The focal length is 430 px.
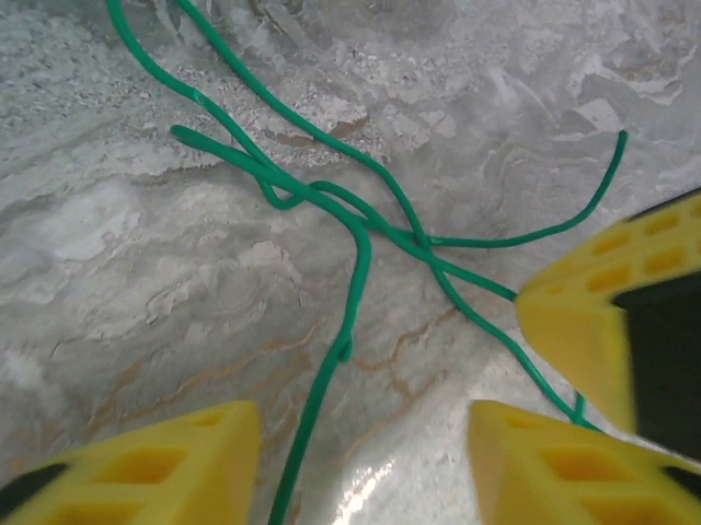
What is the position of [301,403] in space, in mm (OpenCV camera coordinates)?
(-15, 38, 117)

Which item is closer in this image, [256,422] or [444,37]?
[256,422]

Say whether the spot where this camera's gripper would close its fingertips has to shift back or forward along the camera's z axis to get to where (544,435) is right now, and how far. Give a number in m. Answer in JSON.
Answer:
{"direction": "back", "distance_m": 0.020}

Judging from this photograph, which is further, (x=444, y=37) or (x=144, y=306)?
(x=444, y=37)

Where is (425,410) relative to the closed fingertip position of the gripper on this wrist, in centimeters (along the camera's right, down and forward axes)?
(2.0, 1.1, 4.1)

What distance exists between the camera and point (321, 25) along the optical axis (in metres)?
0.153

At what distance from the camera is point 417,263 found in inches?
5.76

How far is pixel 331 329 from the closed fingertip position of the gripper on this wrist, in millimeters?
38

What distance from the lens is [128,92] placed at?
11.7cm

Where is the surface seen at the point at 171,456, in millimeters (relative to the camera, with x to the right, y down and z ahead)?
(-31, 33, 72)

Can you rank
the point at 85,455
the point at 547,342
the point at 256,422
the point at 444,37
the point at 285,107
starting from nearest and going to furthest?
1. the point at 85,455
2. the point at 256,422
3. the point at 547,342
4. the point at 285,107
5. the point at 444,37

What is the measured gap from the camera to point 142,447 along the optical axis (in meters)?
0.071

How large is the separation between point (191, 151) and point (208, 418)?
2.96 inches

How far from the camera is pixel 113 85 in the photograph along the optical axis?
116mm

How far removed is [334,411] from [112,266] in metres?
0.070

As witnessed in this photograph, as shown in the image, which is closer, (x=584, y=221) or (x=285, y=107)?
(x=285, y=107)

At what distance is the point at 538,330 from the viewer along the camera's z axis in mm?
117

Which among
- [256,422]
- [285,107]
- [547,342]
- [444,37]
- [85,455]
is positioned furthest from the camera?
[444,37]

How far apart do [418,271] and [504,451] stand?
0.080 meters

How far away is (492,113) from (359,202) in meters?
0.083

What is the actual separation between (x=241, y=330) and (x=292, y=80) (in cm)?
8.4

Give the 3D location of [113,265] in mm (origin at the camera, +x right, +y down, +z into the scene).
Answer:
(-60, 1, 105)

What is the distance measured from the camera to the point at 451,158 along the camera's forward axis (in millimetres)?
165

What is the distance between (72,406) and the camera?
0.095 meters

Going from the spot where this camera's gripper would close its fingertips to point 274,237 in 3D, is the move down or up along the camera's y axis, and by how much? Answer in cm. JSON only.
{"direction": "up", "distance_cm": 4.2}

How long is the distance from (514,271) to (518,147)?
58 mm

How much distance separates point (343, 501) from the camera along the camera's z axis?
0.116 metres
